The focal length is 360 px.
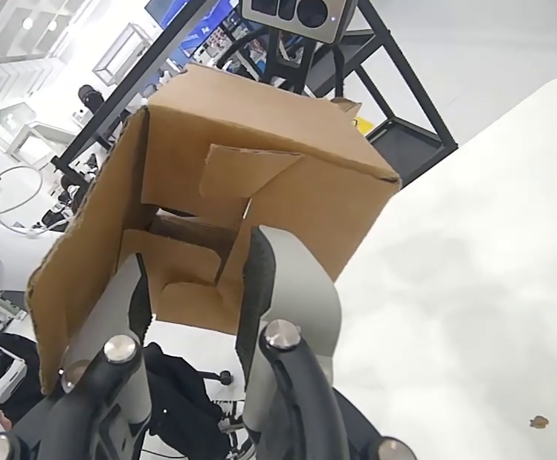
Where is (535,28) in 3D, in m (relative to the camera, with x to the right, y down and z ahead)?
(1.312, -1.028, 2.009)

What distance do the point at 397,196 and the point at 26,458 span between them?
2.154 feet

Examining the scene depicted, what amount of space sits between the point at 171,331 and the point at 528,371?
5.825ft

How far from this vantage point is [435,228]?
565 millimetres

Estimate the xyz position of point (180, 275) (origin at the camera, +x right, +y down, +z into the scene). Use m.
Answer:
(-0.040, 0.020, 0.142)

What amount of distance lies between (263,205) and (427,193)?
544 mm

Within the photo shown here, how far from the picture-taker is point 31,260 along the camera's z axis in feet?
1.404

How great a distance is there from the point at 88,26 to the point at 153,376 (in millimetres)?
5946

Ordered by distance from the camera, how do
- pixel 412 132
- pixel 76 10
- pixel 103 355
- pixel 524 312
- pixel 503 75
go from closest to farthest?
pixel 103 355 → pixel 524 312 → pixel 412 132 → pixel 503 75 → pixel 76 10

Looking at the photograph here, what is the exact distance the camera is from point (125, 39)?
368.2cm

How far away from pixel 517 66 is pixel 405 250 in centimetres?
184.2

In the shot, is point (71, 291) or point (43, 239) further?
point (43, 239)

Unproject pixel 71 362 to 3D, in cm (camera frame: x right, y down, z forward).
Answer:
(-4.9, 3.2, 7.8)

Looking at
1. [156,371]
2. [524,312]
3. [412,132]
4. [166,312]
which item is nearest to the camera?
[166,312]

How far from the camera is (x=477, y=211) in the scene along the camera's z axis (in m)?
0.540

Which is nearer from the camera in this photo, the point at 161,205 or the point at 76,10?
the point at 161,205

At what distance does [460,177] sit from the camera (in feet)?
1.968

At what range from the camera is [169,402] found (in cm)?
93.9

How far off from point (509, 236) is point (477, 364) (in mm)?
169

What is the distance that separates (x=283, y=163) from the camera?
0.420 ft

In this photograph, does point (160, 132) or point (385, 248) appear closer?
point (160, 132)

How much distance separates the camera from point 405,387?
432 millimetres

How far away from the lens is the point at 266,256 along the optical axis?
10.9 centimetres
